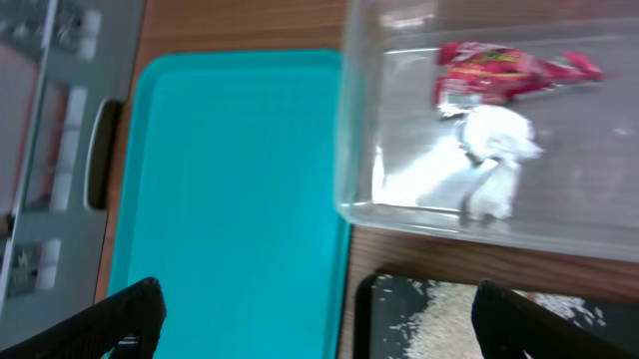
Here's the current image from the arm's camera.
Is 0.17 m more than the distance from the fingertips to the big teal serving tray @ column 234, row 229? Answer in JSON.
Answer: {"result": false}
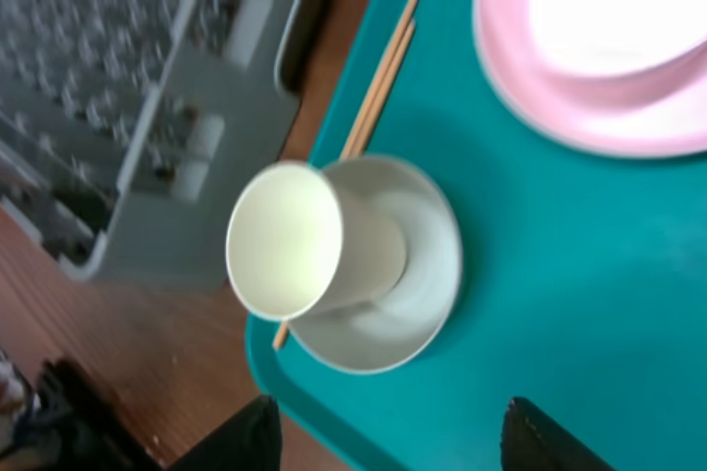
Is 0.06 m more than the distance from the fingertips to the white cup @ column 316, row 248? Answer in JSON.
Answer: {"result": false}
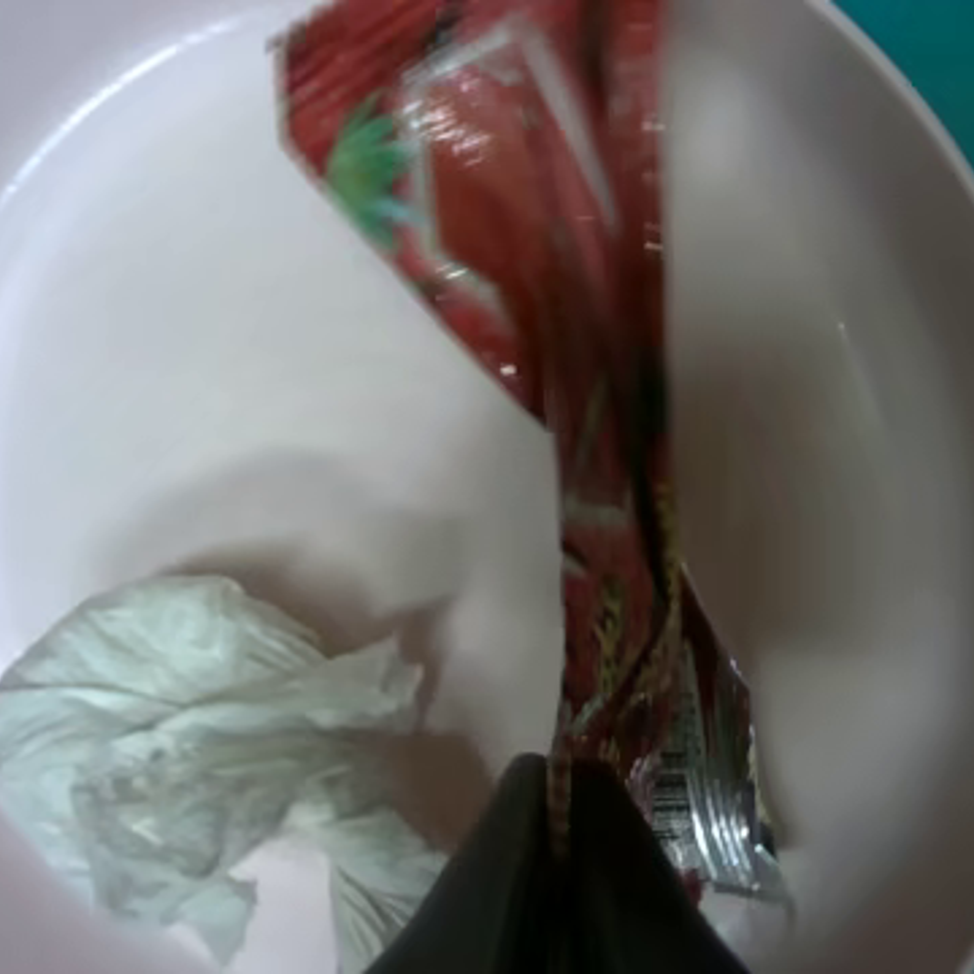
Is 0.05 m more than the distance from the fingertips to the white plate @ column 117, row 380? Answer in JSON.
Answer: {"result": false}
